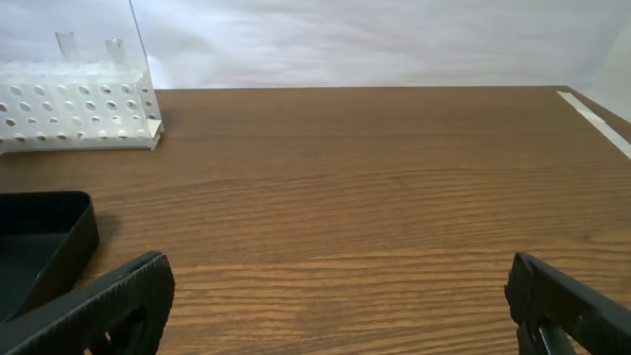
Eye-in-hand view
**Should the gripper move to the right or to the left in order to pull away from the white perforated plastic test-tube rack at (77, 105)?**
right

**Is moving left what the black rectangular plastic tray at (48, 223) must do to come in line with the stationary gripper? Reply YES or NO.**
NO

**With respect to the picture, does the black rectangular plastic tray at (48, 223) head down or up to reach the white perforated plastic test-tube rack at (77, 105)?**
up

